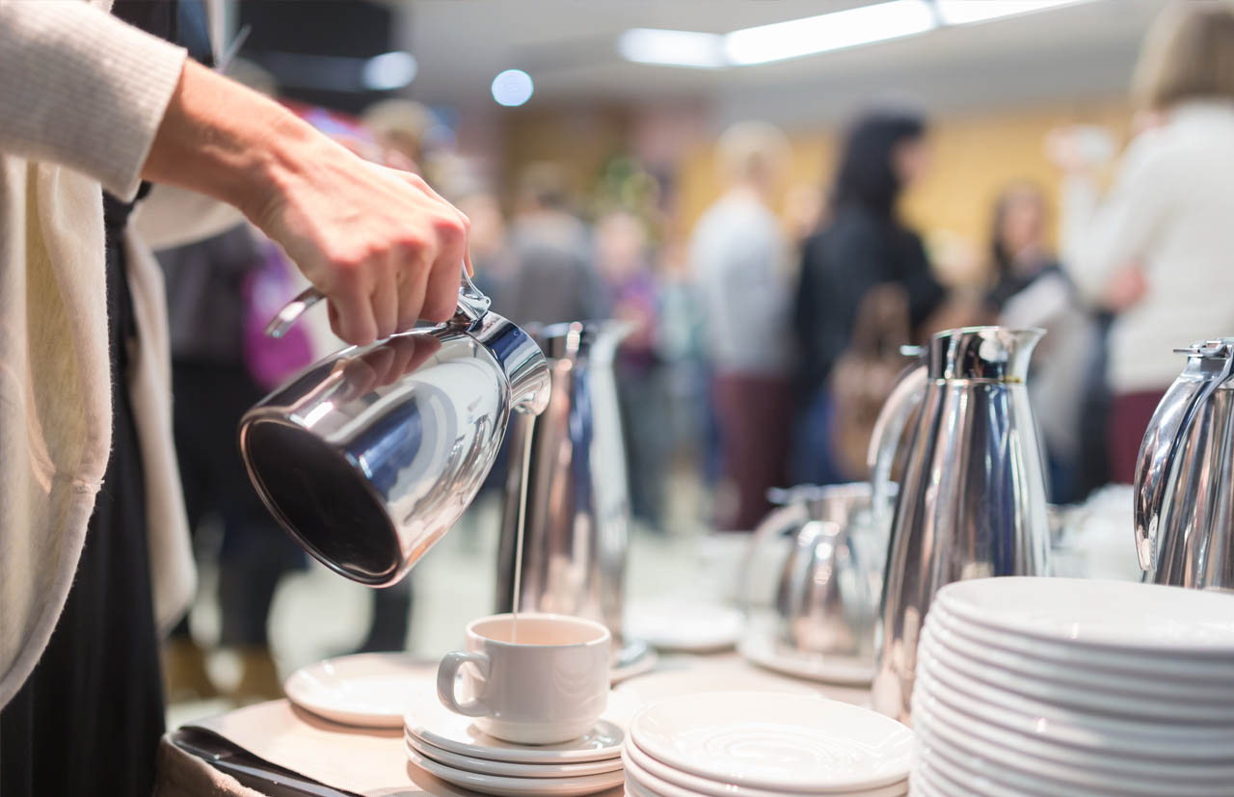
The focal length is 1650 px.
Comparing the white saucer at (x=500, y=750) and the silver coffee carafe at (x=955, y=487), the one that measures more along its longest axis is the silver coffee carafe.
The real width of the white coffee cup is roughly 112 millimetres.
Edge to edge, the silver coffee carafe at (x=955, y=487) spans 121 millimetres.
